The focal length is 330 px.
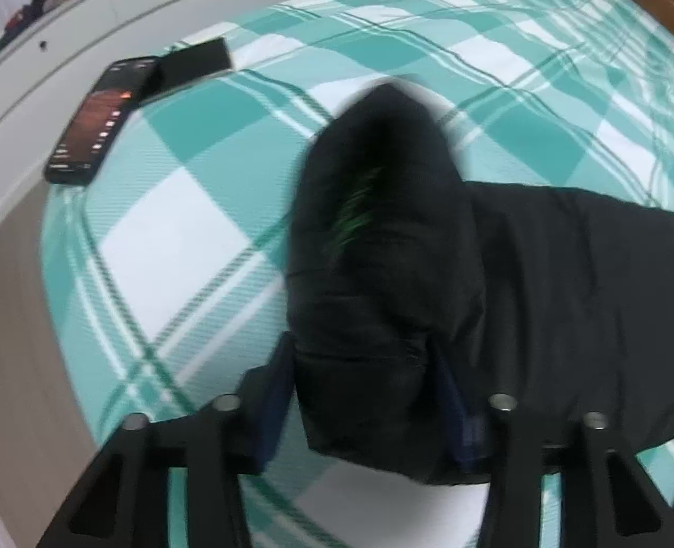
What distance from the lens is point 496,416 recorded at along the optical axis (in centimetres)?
7.0

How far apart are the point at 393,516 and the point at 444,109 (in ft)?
0.814

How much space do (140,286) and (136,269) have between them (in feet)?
0.036

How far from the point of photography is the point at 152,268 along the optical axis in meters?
0.153

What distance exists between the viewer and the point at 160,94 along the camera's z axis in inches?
8.42

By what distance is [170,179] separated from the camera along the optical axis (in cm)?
17.6

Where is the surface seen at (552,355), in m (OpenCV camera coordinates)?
(0.105, 0.042, 0.131)

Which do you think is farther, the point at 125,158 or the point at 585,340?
the point at 125,158

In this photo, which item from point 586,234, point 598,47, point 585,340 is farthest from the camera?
point 598,47

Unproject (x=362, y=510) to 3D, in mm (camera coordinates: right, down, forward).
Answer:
(8, 100, 110)

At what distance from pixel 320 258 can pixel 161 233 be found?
103 millimetres

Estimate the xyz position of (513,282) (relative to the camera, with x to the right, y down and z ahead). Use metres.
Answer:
(0.087, 0.005, 0.143)

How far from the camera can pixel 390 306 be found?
4.18 inches

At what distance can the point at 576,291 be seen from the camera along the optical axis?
145mm

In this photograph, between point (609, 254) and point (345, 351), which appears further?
point (609, 254)

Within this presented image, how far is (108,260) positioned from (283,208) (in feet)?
0.360

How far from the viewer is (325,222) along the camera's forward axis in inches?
4.80

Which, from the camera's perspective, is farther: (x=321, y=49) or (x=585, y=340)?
(x=321, y=49)

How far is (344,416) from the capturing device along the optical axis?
0.340 ft

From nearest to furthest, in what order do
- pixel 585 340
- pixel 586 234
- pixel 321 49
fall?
pixel 585 340 < pixel 586 234 < pixel 321 49

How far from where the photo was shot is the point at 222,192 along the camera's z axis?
17.1 cm

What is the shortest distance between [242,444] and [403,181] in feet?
0.332

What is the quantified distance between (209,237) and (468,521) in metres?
0.187
